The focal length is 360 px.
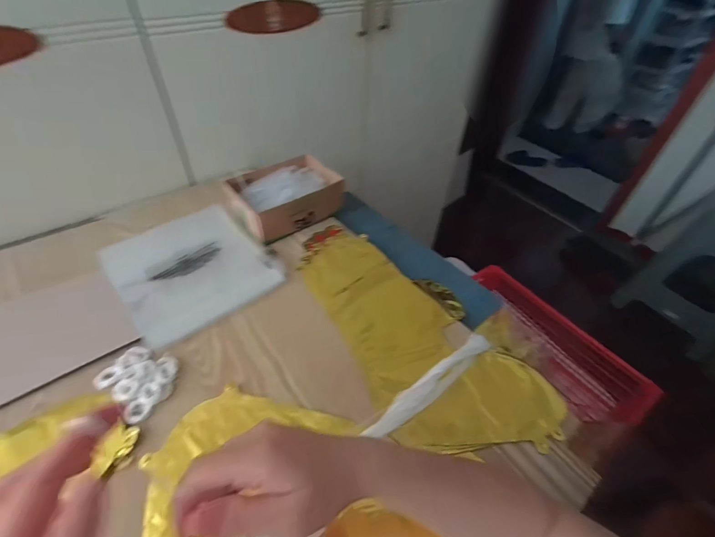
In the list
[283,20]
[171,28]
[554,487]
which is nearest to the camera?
[554,487]

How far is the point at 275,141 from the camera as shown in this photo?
0.822 meters

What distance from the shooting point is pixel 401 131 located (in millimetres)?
1597

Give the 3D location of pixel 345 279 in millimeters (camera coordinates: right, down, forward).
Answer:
(-19, 18, 571)

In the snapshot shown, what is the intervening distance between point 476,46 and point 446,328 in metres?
1.395

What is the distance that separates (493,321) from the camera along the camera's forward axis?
981mm

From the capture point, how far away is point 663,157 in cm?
164.4

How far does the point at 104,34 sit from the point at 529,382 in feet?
2.628

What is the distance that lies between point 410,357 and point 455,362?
0.059 m

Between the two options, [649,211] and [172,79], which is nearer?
[172,79]

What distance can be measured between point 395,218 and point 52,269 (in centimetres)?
137.2

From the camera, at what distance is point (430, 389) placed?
0.443 meters

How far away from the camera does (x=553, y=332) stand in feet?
3.079

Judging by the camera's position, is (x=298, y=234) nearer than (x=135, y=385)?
No

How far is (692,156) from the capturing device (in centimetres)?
144.8

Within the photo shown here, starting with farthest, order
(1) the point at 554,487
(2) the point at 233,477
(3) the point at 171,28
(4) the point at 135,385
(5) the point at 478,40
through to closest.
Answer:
(5) the point at 478,40 → (3) the point at 171,28 → (4) the point at 135,385 → (1) the point at 554,487 → (2) the point at 233,477

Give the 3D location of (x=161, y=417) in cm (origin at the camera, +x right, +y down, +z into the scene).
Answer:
(-22.7, 17.3, 41.2)

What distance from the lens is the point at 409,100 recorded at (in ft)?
5.340

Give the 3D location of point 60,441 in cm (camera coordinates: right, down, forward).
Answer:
(-14.7, 8.6, 17.6)

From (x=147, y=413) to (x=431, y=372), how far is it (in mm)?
344

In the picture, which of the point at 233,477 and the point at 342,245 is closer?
the point at 233,477

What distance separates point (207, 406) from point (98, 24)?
59.7cm

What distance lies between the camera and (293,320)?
51.5 cm
